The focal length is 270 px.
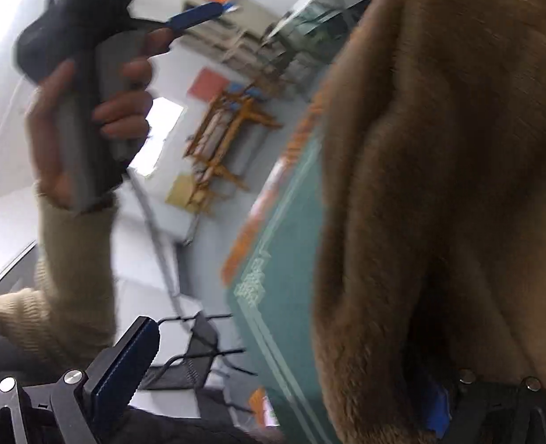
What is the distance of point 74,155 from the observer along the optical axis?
12.5cm

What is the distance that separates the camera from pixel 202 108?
3914 millimetres

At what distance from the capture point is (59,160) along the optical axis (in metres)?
0.126

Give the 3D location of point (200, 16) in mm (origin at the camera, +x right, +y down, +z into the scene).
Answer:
(-59, -176, 179)

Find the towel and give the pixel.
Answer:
(465, 194)

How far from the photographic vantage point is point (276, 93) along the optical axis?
3315mm

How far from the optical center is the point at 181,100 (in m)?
3.881

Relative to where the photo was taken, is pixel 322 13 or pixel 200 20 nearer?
pixel 200 20

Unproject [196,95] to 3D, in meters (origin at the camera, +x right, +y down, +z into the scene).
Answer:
(-1.174, -1.977, 3.810)

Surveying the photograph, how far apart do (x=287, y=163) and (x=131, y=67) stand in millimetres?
349

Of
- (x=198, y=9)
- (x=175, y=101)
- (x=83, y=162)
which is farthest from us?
(x=175, y=101)

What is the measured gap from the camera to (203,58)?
12.031ft

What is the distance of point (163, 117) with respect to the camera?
153.36 inches

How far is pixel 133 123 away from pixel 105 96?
0.027m

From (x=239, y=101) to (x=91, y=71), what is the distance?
326.8 cm

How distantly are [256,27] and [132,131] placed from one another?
11.168 ft

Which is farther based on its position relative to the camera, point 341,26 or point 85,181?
point 341,26

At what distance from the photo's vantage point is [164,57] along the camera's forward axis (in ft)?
11.583
